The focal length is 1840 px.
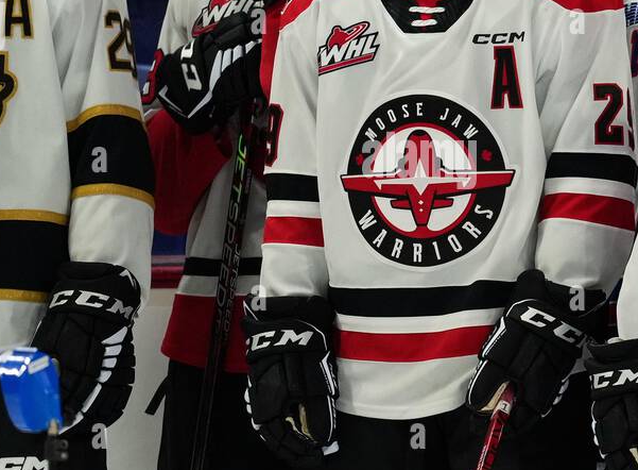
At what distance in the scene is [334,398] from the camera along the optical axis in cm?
272

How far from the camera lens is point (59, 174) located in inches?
113

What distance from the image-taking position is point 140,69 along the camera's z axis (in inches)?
151

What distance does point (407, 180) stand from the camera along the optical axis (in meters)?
2.69

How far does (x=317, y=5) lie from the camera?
2812mm

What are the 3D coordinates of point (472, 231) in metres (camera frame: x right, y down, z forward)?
(0.23, -0.01, 2.68)

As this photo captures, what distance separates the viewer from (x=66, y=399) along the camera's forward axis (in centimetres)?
277

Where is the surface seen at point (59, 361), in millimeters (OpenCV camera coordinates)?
(-385, 187, 2762)

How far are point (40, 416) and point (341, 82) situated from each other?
36.3 inches

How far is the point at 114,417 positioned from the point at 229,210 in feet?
1.34

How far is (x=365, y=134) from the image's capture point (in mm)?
2729

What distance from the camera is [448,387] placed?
8.76 ft

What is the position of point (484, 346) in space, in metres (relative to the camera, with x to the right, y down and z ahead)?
(0.24, 0.16, 2.63)

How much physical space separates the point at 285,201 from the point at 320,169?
0.25ft

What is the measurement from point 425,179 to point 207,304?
59 cm

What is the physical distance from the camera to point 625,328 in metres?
2.63

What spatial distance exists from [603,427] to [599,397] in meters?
0.04

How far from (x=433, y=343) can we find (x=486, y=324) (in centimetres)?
8
